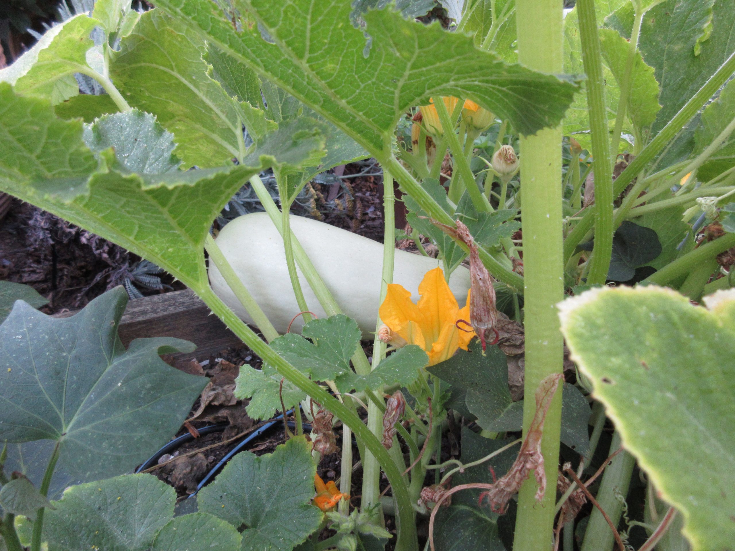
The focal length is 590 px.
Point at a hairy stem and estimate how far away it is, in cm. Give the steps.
Position in the image: (239, 289)
Edge pixels: (206, 234), (273, 339)
Size in the image = sqrt((273 - 206)^2 + (339 - 234)^2) = 125 px
True size ≈ 13.1 cm
Distance from the camera = focal length * true size / size in the image = 590 * 13.1 / 125 = 61.8 cm
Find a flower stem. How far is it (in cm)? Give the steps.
Position in the image: (461, 160)
Edge pixels: (436, 101), (483, 211)
Size in the image = sqrt((483 - 436)^2 + (211 - 101)^2) = 120 px
True size ≈ 12.5 cm
Distance from the camera = focal length * true size / size in the image = 590 * 12.5 / 120 = 61.5 cm
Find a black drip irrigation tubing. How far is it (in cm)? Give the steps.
Position in the image: (226, 458)
Edge pixels: (135, 469), (309, 424)
Size in the image = sqrt((309 - 135)^2 + (469 - 424)^2) = 180 px
True size ≈ 21.9 cm
Distance from the camera = focal length * true size / size in the image = 590 * 21.9 / 180 = 71.8 cm
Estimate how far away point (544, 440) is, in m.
0.381
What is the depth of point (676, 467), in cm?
25.7
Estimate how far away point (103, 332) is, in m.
0.561
